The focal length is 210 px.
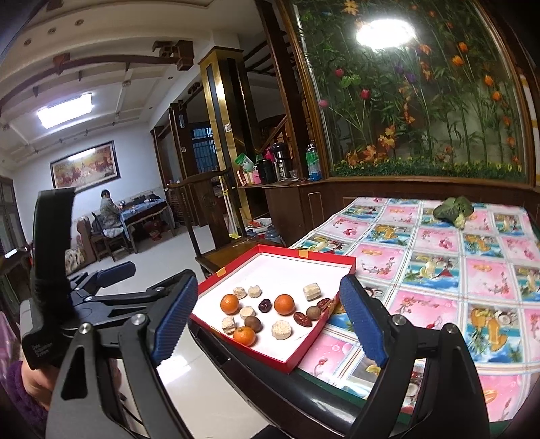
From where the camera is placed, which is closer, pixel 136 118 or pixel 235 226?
pixel 235 226

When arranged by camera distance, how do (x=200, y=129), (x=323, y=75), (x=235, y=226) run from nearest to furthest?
(x=323, y=75) < (x=235, y=226) < (x=200, y=129)

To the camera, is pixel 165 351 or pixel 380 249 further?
pixel 380 249

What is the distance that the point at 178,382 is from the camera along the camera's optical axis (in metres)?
0.832

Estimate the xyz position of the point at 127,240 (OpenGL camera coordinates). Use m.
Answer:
(-2.582, -0.328, -3.185)

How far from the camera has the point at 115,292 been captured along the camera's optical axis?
1904mm

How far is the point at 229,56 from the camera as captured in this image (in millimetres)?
1931

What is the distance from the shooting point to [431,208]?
56.3cm

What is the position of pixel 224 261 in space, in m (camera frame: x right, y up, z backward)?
(-0.245, -0.224, -1.160)

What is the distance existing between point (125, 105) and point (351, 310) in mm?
4759

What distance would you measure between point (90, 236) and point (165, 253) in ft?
6.263

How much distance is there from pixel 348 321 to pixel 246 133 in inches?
93.39

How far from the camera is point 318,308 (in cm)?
28.6

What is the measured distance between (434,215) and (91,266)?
460.2 cm

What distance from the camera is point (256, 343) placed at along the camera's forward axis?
10.45 inches

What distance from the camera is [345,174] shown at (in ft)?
5.150

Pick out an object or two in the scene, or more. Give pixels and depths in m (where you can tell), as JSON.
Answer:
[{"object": "green leafy vegetable", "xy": [453, 209]}, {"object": "wooden chair", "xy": [216, 232], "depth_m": 1.336}]

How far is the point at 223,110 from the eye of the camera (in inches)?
82.51
